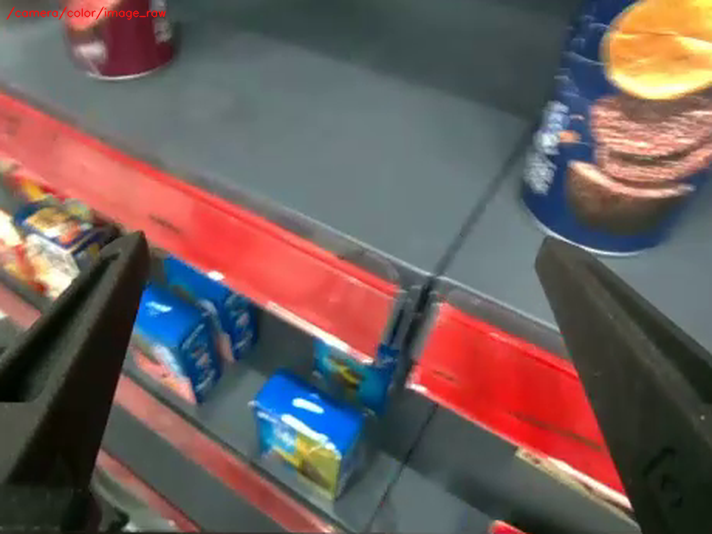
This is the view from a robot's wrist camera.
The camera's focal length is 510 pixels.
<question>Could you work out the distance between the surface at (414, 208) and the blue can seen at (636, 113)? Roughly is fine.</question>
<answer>9 cm</answer>
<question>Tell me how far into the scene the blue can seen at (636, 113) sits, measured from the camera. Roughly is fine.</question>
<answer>18 cm</answer>
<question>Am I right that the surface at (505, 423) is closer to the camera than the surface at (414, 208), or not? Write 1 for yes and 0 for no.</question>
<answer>1</answer>
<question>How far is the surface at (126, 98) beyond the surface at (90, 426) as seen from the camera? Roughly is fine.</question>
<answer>20 cm</answer>
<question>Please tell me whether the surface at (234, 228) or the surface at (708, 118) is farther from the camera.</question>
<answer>the surface at (234, 228)</answer>
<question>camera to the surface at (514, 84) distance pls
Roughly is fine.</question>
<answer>32 cm</answer>
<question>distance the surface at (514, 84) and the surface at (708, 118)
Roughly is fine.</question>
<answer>16 cm</answer>
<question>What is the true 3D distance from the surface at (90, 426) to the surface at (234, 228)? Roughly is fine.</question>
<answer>16 cm</answer>
